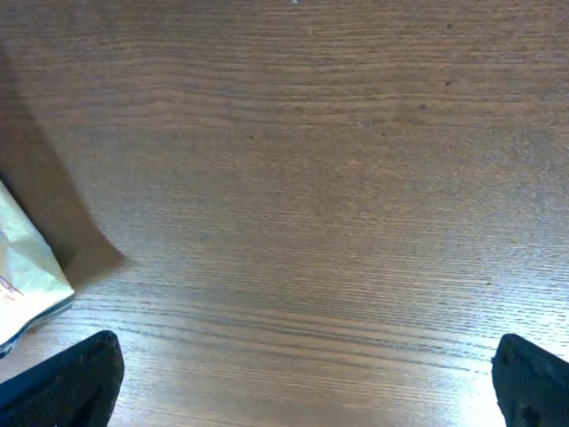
Report the depth value at the point at [2, 371].
Answer:
13.7 inches
Depth check: is the point at [33, 395] in front of the point at [409, 132] from the camera's point of view? True or false?
Answer:
true
i need the depth for the point at [145, 203]
Answer:
11.1 inches
